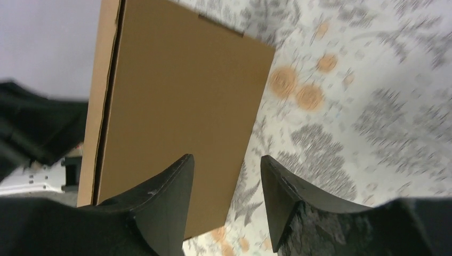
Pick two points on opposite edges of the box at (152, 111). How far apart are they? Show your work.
Actual size ≈ 18.8 cm
Edge pixels: (90, 93), (248, 140)
Apparent size = sqrt((248 - 90)^2 + (140 - 93)^2) = 165 px
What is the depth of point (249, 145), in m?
0.312
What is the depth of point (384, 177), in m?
0.200
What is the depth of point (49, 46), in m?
0.524
